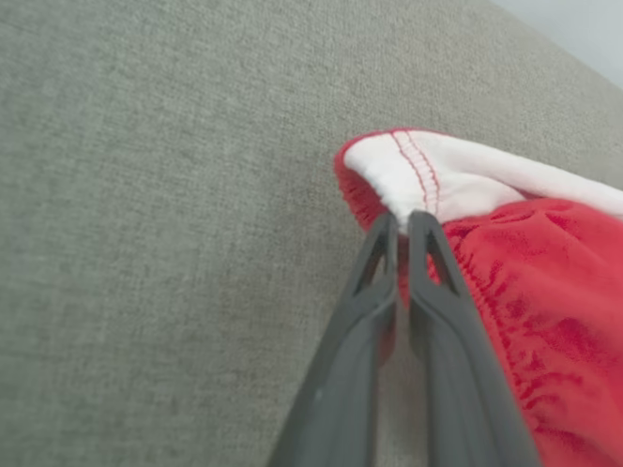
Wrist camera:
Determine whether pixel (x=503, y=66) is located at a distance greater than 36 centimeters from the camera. No.
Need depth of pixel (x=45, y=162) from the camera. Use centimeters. 11.2 centimeters.
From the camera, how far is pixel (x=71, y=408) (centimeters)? 10.4 centimeters.
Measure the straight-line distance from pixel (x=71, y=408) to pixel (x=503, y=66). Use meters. 0.221 meters.
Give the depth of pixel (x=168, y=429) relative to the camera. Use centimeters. 11.1 centimeters.
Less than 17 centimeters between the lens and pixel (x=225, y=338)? Yes.
